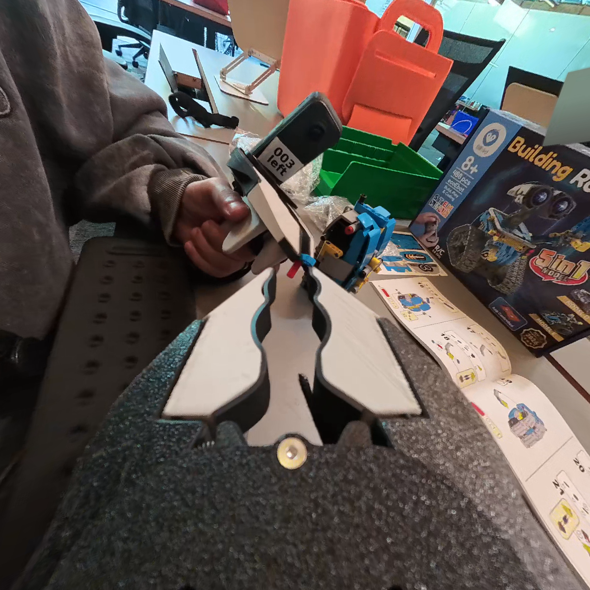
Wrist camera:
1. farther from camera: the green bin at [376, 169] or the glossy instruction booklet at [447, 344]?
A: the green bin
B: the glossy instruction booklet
A
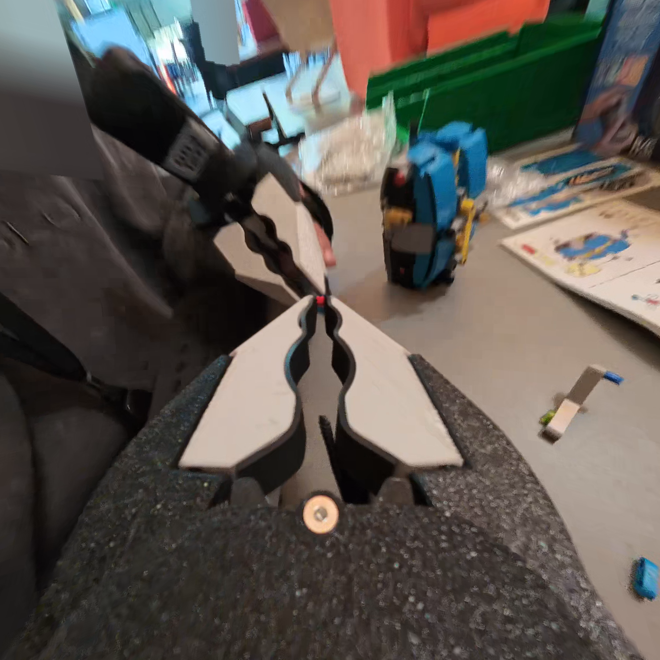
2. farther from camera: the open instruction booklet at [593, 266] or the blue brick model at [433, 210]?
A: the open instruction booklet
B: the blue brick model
A
